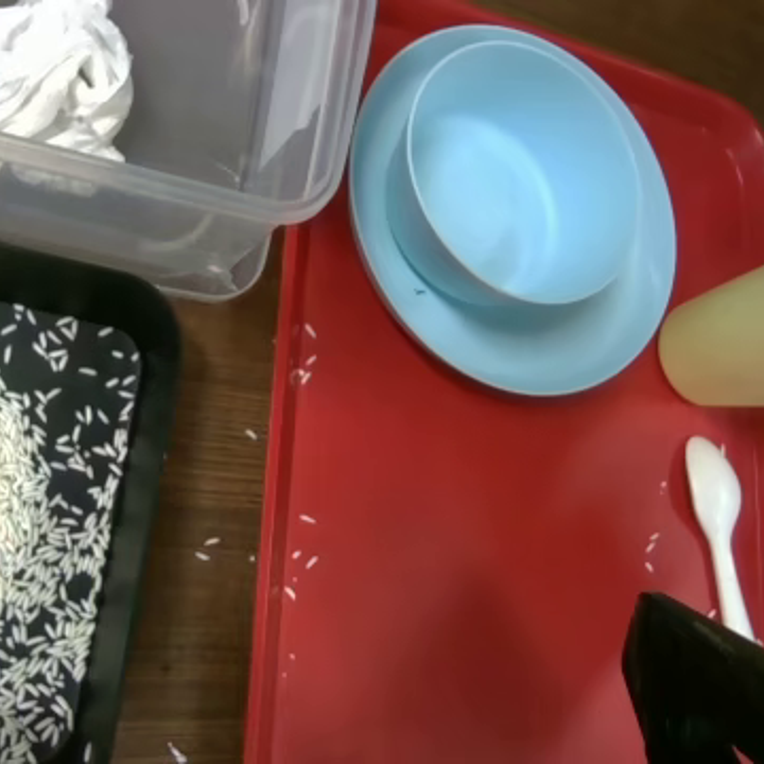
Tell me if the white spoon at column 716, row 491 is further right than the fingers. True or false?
true
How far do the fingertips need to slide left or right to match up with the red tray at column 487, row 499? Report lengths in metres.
right 0.089
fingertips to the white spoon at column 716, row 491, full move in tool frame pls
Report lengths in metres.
right 0.219, down 0.134, forward 0.225
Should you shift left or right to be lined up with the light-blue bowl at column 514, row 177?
right
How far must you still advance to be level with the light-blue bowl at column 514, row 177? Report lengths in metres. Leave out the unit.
0.290
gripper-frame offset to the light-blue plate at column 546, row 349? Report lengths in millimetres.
right 124, down 61, forward 241
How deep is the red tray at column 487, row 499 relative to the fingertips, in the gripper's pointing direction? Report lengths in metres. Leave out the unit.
0.193
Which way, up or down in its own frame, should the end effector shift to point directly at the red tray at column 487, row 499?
down
